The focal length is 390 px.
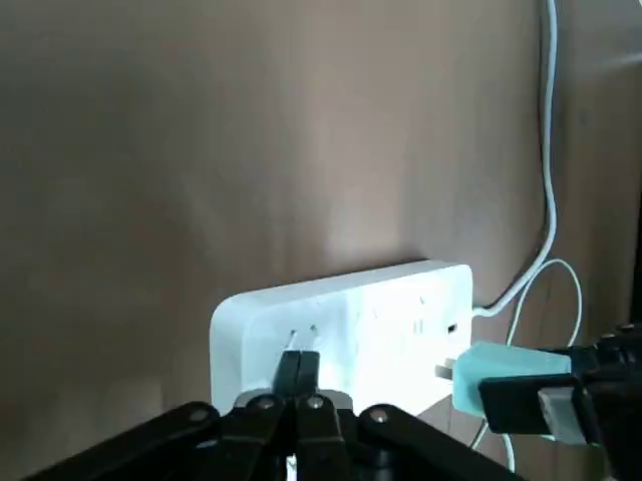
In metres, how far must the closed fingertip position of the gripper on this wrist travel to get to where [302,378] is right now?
0.03

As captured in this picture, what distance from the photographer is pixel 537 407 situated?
18.6 centimetres

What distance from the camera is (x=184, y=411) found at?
0.10 metres

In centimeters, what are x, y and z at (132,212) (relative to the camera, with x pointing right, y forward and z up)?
(-6.8, 13.9, 1.2)

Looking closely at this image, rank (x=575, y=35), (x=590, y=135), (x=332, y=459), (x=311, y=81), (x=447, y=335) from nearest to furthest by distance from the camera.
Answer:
1. (x=332, y=459)
2. (x=311, y=81)
3. (x=447, y=335)
4. (x=575, y=35)
5. (x=590, y=135)

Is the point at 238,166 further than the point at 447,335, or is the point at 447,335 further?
the point at 447,335

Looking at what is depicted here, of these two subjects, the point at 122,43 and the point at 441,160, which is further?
the point at 441,160

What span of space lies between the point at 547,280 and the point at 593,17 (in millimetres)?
371

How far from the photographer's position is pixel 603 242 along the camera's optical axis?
67.9 cm

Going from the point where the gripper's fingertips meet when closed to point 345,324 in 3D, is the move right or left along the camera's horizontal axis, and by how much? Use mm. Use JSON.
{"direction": "right", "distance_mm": 19}

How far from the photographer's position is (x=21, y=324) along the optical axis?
0.12m

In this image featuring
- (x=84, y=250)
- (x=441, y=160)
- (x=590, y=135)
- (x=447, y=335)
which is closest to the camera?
(x=84, y=250)

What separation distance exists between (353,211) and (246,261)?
7.4 cm

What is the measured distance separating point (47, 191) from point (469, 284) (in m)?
0.24

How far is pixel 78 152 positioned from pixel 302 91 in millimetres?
104

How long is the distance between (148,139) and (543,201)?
0.44m

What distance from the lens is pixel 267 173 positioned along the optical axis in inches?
7.00

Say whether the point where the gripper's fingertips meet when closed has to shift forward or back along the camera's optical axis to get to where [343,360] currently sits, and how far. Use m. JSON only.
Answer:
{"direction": "forward", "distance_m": 0.027}

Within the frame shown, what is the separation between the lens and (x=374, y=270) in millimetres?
234

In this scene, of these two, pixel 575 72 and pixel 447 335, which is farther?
pixel 575 72

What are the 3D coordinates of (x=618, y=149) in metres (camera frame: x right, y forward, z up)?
(0.549, 0.716, 0.179)

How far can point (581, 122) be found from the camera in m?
0.53

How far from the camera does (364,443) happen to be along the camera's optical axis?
0.10 metres

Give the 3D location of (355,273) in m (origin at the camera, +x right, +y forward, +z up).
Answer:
(0.019, 0.221, -0.015)

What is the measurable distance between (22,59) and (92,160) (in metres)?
0.03

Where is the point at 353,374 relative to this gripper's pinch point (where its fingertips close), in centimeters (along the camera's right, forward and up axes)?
(2.3, 3.3, -1.2)

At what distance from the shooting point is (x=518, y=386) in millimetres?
190
